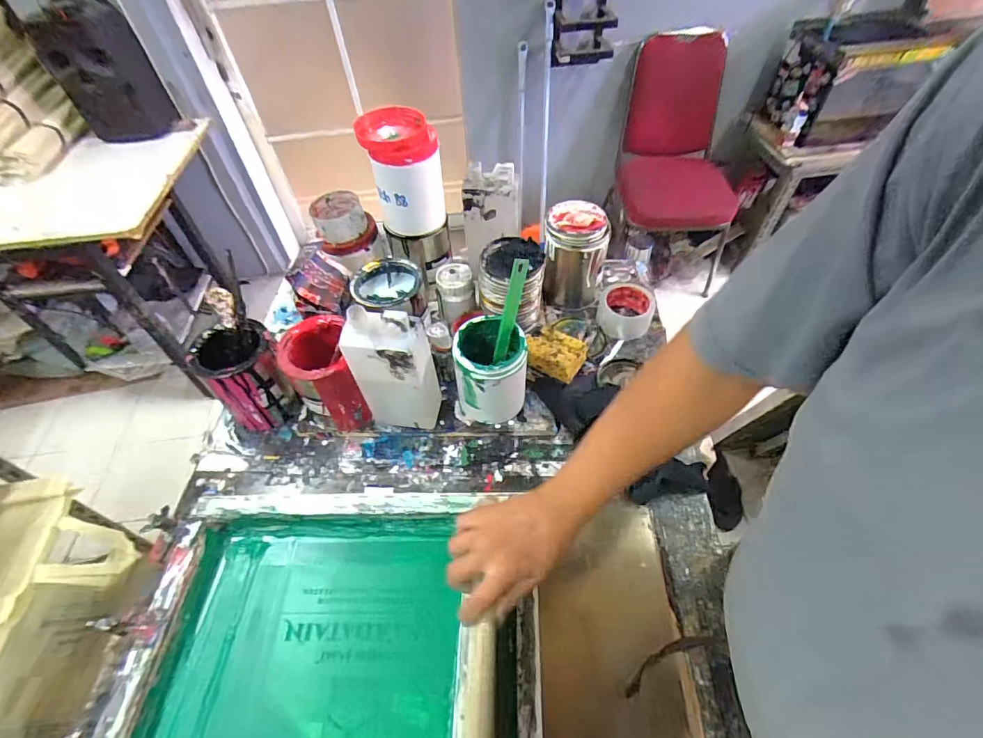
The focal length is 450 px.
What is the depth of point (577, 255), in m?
0.773
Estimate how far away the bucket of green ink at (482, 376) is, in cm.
66.3
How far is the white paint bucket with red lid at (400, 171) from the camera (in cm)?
69.7
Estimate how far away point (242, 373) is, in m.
0.641
